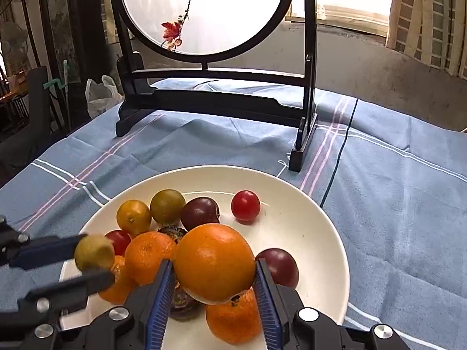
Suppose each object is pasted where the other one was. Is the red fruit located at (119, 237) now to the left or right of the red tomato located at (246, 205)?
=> Right.
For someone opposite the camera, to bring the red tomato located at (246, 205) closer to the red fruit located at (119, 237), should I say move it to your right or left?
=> Right.
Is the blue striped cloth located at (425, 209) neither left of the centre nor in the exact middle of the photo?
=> Yes.
